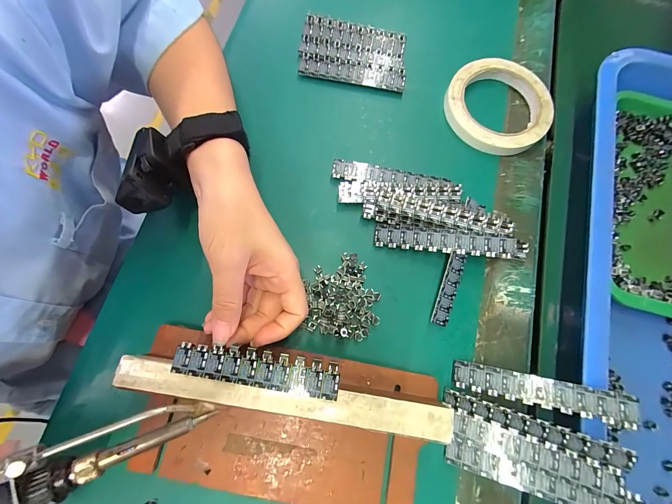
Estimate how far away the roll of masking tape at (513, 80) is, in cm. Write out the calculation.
Edge pixels: (443, 107), (554, 107)
Actual size ≈ 11.2 cm
Size in pixels = 554 - 443 = 111 px
Focal length ≈ 290 px
Distance = focal length · actual size / size in pixels = 290 · 11.2 / 111 = 29.3 cm
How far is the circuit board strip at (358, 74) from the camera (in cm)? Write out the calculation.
Edge pixels: (298, 66), (405, 77)
Actual size ≈ 11.0 cm
Size in pixels = √((405 - 298)² + (77 - 66)²) = 108 px
Distance = focal length · actual size / size in pixels = 290 · 11.0 / 108 = 29.5 cm
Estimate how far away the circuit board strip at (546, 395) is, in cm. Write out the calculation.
Edge pixels: (452, 376), (640, 415)
Actual size ≈ 13.6 cm
Size in pixels = √((640 - 452)² + (415 - 376)²) = 192 px
Distance = focal length · actual size / size in pixels = 290 · 13.6 / 192 = 20.5 cm
